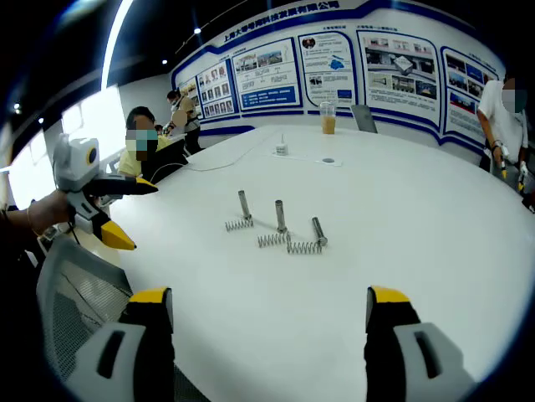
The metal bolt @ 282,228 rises 5.6 centimeters from the tabletop.
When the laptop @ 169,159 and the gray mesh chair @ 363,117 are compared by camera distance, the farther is the gray mesh chair.
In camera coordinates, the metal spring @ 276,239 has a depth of 28.1 centimeters.
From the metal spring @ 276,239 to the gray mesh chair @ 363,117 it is 118.8 centimeters.
